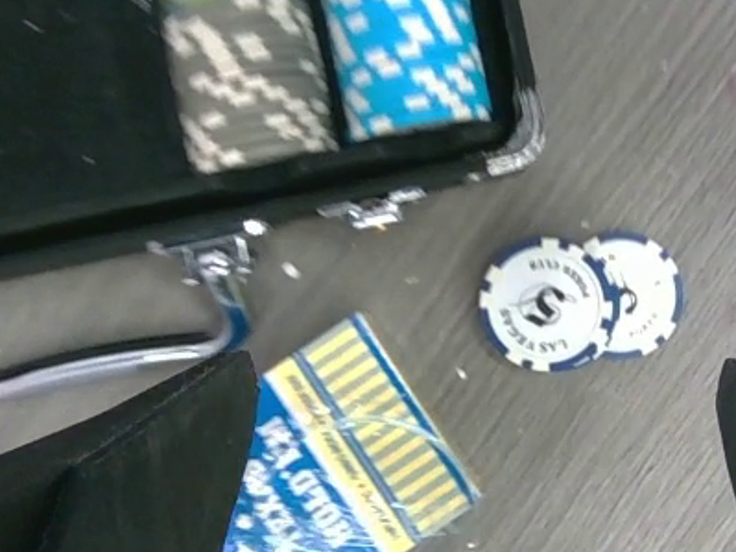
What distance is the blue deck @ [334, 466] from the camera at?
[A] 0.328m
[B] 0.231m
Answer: B
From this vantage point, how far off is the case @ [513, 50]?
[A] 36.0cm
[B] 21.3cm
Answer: B
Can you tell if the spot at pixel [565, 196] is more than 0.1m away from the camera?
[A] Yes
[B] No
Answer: A
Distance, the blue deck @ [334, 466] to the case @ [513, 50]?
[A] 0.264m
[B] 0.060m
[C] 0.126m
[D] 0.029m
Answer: C
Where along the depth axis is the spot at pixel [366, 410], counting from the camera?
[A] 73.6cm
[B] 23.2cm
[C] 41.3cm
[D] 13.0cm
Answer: B
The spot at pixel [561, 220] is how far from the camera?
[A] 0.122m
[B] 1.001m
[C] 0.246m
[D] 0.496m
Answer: C
